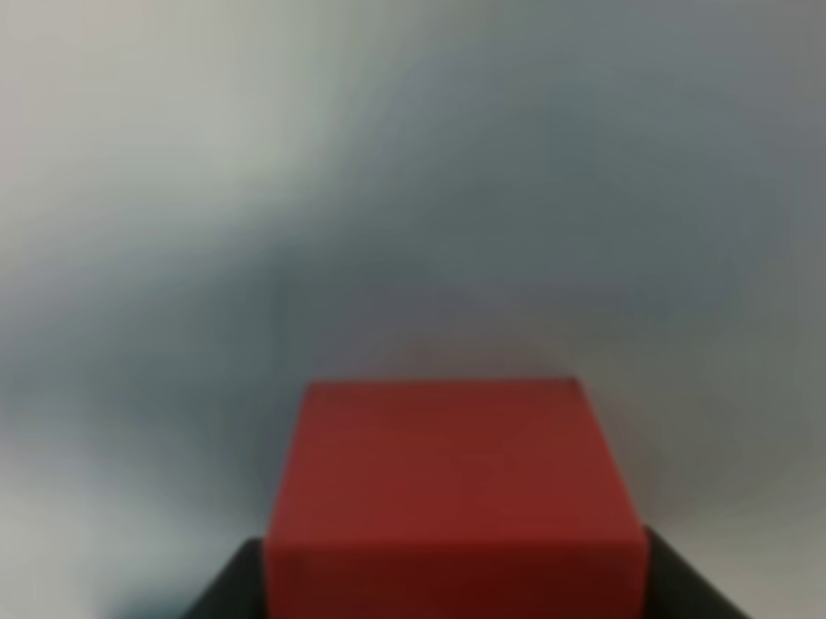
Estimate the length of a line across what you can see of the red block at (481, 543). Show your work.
Physical size ≈ 4.3 cm
Opposite edges: (266, 543), (645, 543)
Apparent size = 645 - 266 = 379 px
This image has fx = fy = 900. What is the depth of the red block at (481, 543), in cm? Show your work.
Depth = focal length × physical size / apparent size = 900 × 4.3 / 379 = 10.2 cm
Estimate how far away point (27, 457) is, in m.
0.137
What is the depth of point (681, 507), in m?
0.135
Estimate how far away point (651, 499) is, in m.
0.135
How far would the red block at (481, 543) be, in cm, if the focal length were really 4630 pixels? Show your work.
Depth = focal length × physical size / apparent size = 4630 × 4.3 / 379 = 52.5 cm
